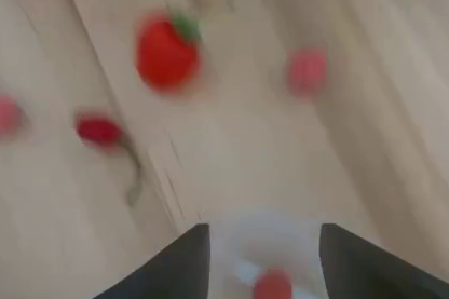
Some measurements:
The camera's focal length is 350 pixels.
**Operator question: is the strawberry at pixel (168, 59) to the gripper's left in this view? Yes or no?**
yes

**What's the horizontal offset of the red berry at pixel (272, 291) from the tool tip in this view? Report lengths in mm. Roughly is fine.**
9 mm right

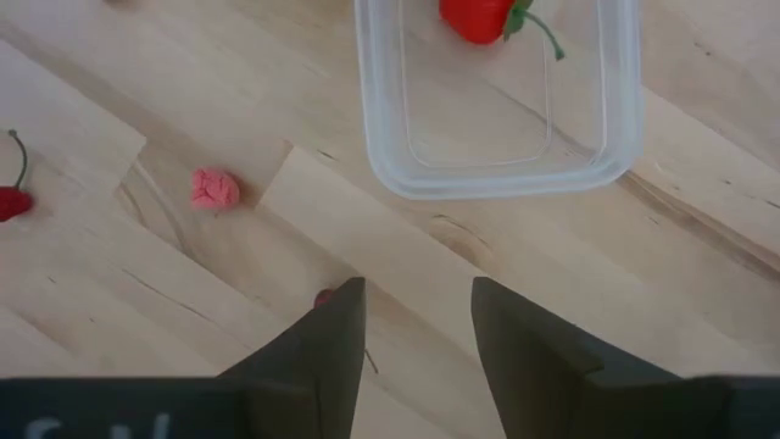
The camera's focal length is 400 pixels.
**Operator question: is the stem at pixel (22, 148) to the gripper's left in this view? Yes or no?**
yes

